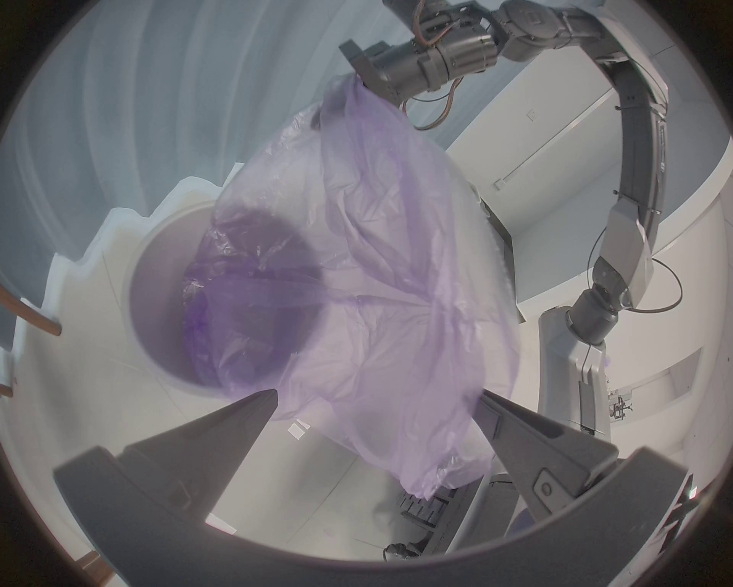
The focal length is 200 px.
Seen from the camera, pixel (335, 464) lies at a depth of thirteen inches.
The distance from the camera to pixel (547, 303) is thirty-three inches.
Comparing pixel (506, 227) with pixel (538, 261), the nearer to the camera is pixel (538, 261).
From the lens, pixel (463, 140) is about fifty-two inches away.
The straight-line distance between pixel (547, 303) and pixel (538, 261) is fifteen inches.
